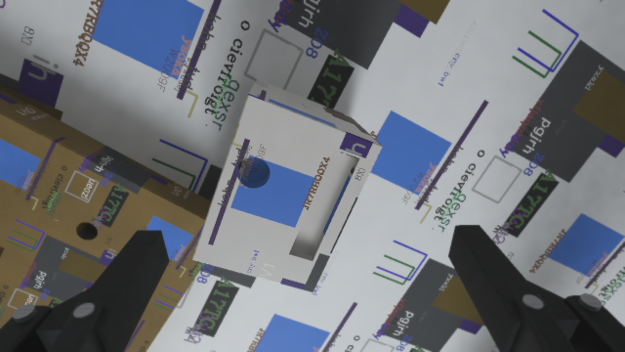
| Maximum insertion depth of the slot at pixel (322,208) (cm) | 0.5 |
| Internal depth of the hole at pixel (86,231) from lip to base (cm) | 1.4 |
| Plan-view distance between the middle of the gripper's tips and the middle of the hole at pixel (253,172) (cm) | 2.5 |
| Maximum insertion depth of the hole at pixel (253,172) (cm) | 0.8 |
